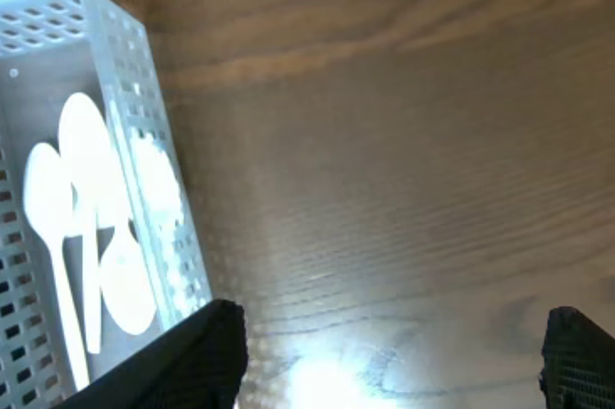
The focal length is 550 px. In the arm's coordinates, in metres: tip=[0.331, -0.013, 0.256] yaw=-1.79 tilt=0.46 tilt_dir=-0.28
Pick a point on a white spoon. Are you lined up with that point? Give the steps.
White spoon: at (46, 197)
Spot straight below the gripper: (380, 213)
Error right in the image ≈ -0.214 m
Error up in the image ≈ 0.011 m
Image right, in the arm's axes = (cos(yaw), sin(yaw)) = (cos(-1.79), sin(-1.79)) = (-0.217, -0.976)
Image up, in the arm's axes = (-sin(yaw), cos(yaw)) = (0.976, -0.217)
Move = error right * image right + error up * image up = -0.214 * (-0.217, -0.976) + 0.011 * (0.976, -0.217) = (0.057, 0.206) m
Goal = tip + move = (0.331, -0.013) + (0.057, 0.206) = (0.388, 0.193) m
Length of the move = sqrt(0.057^2 + 0.206^2) = 0.214 m
Lined up (within 0.02 m)? 0.214 >= 0.02, so no
